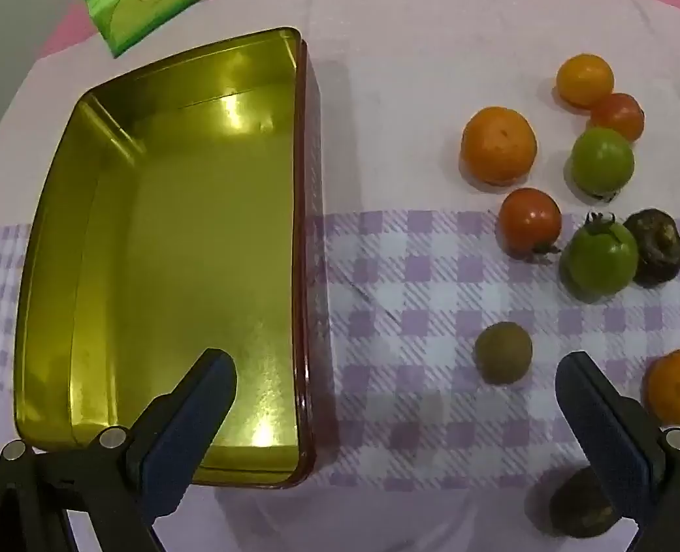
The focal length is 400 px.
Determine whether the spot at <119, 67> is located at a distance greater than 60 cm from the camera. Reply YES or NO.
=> NO
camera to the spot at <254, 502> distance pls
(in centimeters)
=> 16.9
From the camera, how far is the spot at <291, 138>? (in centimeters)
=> 24.6
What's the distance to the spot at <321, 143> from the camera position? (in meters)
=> 0.243
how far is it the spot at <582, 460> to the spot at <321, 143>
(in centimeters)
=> 23.3
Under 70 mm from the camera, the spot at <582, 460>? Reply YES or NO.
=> NO
